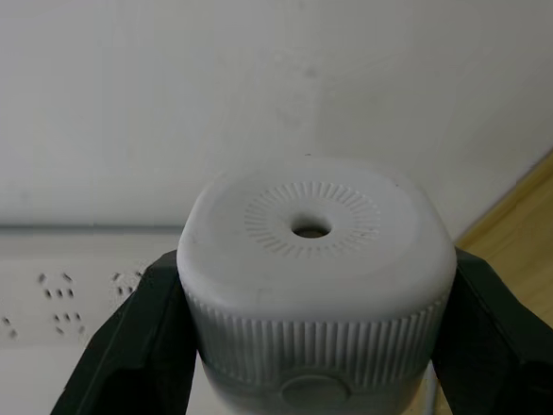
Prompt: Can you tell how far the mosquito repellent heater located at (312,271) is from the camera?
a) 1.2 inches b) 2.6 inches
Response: b

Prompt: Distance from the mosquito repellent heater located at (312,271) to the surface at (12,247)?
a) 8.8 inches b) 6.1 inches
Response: a

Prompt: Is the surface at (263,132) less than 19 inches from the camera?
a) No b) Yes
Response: b

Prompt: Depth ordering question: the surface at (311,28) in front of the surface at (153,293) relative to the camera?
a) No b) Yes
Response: a

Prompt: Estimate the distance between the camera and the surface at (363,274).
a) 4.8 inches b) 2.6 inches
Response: b

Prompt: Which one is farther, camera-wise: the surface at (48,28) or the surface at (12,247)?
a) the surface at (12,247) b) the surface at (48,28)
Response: a

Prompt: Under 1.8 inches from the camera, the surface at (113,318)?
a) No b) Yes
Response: a

